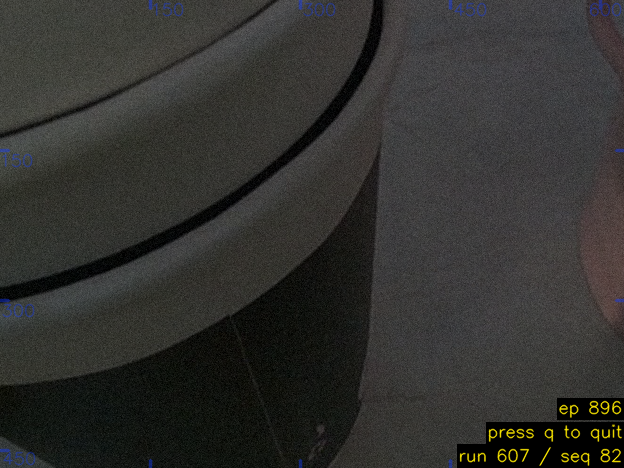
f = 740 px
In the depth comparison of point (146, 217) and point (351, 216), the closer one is point (146, 217).
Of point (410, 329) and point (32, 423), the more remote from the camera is point (410, 329).
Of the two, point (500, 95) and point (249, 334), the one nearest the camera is point (249, 334).
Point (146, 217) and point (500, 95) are 18.1 centimeters apart.
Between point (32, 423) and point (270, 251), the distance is 3.9 centimeters.
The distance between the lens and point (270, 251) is 7.7 centimeters.
